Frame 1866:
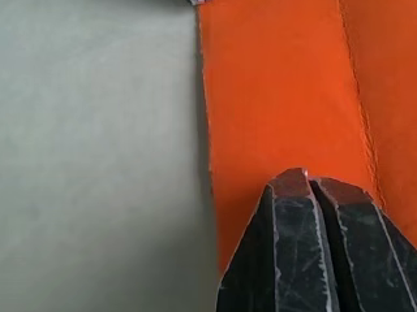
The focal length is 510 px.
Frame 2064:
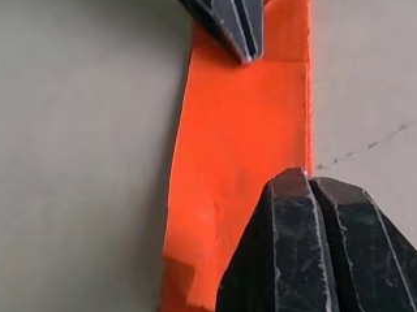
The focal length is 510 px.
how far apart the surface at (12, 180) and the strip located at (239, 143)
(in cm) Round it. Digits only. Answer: 6
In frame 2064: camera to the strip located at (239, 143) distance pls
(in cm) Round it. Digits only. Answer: 14
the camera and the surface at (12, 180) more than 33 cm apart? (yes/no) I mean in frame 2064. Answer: no
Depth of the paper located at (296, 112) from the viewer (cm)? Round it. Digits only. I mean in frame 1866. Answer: 12
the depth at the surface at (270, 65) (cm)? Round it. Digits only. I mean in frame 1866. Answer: 12
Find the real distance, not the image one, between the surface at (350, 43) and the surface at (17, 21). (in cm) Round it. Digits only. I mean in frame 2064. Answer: 11
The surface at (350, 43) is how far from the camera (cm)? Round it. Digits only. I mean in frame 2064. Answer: 16
